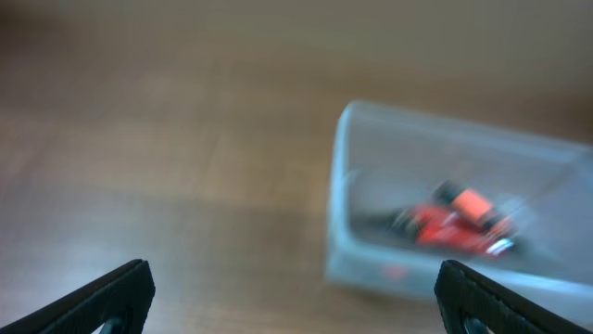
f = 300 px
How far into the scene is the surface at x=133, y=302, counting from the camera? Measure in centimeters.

8.5 centimeters.

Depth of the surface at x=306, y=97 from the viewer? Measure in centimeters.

50.9 centimeters.

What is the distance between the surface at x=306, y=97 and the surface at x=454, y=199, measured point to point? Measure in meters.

0.276 meters.

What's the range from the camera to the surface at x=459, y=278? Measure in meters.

0.083 meters.

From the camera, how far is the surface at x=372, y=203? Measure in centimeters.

38.7 centimeters.

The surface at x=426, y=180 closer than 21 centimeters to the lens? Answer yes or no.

No.

